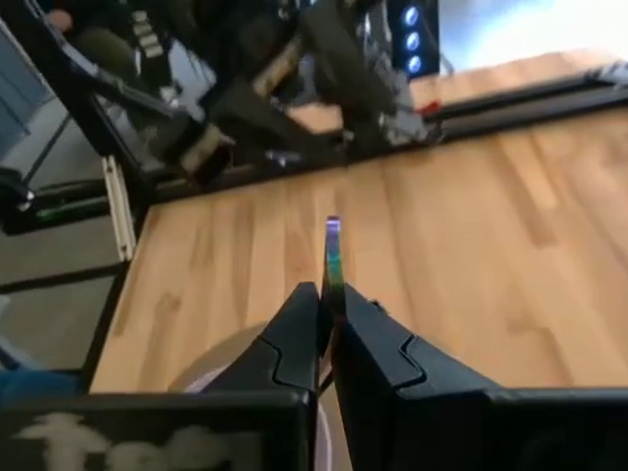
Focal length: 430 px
Out of the surface at column 506, row 404 and the surface at column 213, row 312, which one is the farther away? Tell me briefly. Looks like the surface at column 213, row 312.
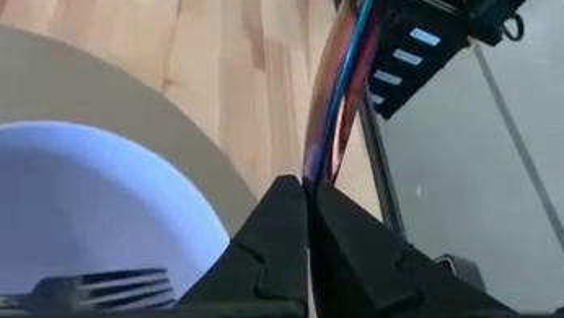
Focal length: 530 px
Out of the surface at column 507, row 98 and the surface at column 149, row 297, which one is the farther away? Tell me briefly. Looks like the surface at column 507, row 98.
